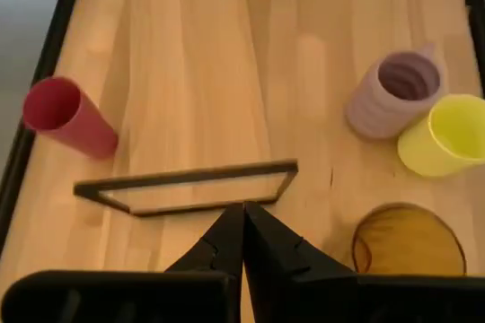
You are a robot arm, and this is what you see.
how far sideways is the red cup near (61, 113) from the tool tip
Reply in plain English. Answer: To line the gripper up with the red cup near (61, 113), it needs to move 22.5 cm left.
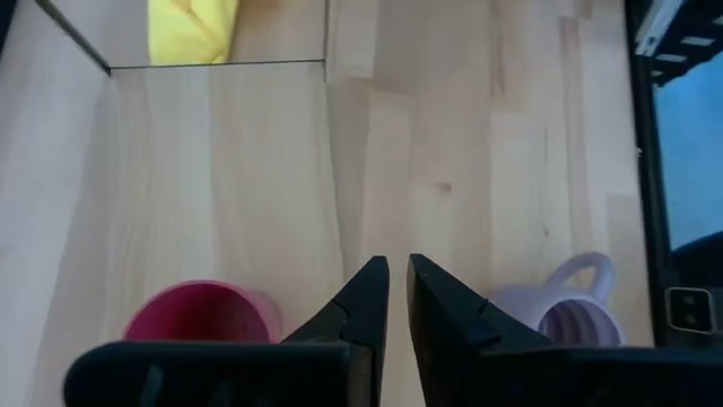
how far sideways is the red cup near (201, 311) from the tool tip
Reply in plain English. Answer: To line the gripper up with the red cup near (201, 311), it needs to move 10.9 cm left.
